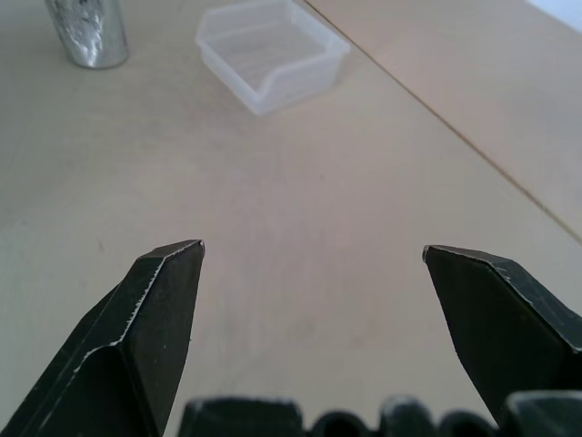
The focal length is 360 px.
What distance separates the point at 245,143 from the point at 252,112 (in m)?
0.040

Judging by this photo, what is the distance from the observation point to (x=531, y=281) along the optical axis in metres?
0.069

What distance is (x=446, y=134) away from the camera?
0.345m

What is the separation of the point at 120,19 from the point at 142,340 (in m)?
0.335

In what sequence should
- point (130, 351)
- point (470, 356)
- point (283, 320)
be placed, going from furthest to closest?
point (283, 320) > point (470, 356) > point (130, 351)

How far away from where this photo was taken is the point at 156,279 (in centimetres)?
7.0

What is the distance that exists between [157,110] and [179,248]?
253 millimetres

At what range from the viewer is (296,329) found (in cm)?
20.6

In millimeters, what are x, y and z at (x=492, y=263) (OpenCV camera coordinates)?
(43, 10, 75)

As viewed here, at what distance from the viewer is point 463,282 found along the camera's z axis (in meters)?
0.084

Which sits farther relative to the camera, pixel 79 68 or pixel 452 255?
pixel 79 68

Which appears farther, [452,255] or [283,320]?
[283,320]

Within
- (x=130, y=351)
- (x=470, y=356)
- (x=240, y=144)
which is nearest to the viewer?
(x=130, y=351)

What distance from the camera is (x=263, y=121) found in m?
0.316

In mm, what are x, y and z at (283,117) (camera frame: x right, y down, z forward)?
(-3, -90, 324)

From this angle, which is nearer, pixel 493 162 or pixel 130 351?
pixel 130 351

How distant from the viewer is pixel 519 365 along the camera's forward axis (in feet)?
0.218

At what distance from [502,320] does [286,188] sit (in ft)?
0.699

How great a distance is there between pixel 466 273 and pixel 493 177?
280 millimetres

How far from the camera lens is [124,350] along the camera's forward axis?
5.7cm

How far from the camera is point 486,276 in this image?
0.075 meters

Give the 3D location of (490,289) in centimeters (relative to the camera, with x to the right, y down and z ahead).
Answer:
(4.2, 1.5, 7.3)

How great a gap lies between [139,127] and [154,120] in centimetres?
1.3
